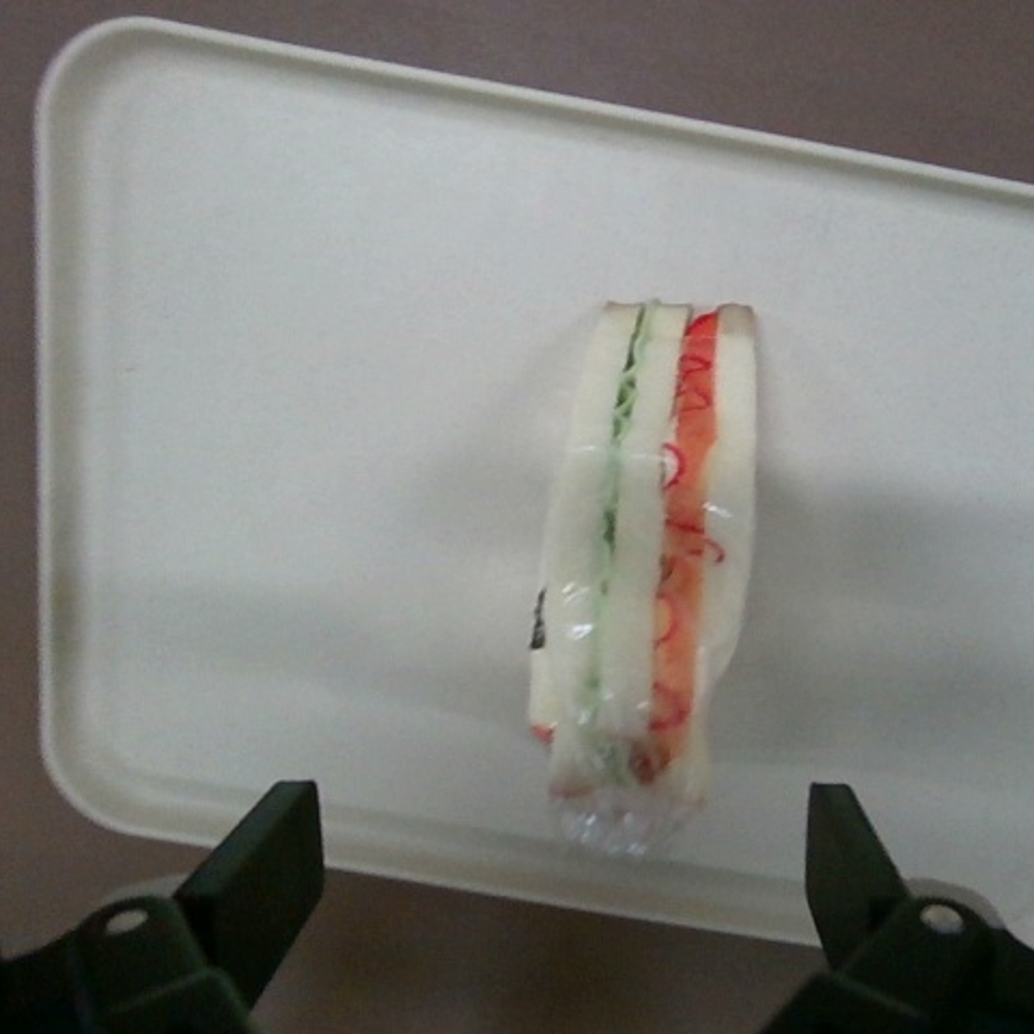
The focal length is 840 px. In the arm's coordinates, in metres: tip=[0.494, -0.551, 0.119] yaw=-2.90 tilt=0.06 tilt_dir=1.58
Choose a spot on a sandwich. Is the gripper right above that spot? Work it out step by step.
Sandwich: pixel (640, 582)
Spot straight below the gripper: (580, 733)
Gap right in the picture ~ 0.014 m
Gap up in the picture ~ 0.033 m
Picture right, in the arm's axes = (cos(yaw), sin(yaw)) = (cos(-2.90), sin(-2.90)) = (-0.971, -0.239)
Picture up, in the arm's axes = (-sin(yaw), cos(yaw)) = (0.239, -0.971)
Move = gap right * picture right + gap up * picture up = 0.014 * (-0.971, -0.239) + 0.033 * (0.239, -0.971) = (-0.006, -0.035) m
New position = tip + move = (0.494, -0.551) + (-0.006, -0.035) = (0.488, -0.586) m
Length of the move = sqrt((-0.006)**2 + (-0.035)**2) = 0.036 m
Lined up (within 0.02 m)? 0.036 >= 0.02, so no
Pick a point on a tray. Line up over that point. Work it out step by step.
Tray: pixel (283, 386)
Spot straight below the gripper: (580, 733)
Gap right in the picture ~ -0.100 m
Gap up in the picture ~ 0.073 m
Picture right, in the arm's axes = (cos(yaw), sin(yaw)) = (cos(-2.90), sin(-2.90)) = (-0.971, -0.239)
Picture up, in the arm's axes = (-sin(yaw), cos(yaw)) = (0.239, -0.971)
Move = gap right * picture right + gap up * picture up = -0.100 * (-0.971, -0.239) + 0.073 * (0.239, -0.971) = (0.115, -0.047) m
New position = tip + move = (0.494, -0.551) + (0.115, -0.047) = (0.609, -0.598) m
Length of the move = sqrt(0.115**2 + (-0.047)**2) = 0.124 m
Lined up already (within 0.02 m)? 0.124 >= 0.02, so no
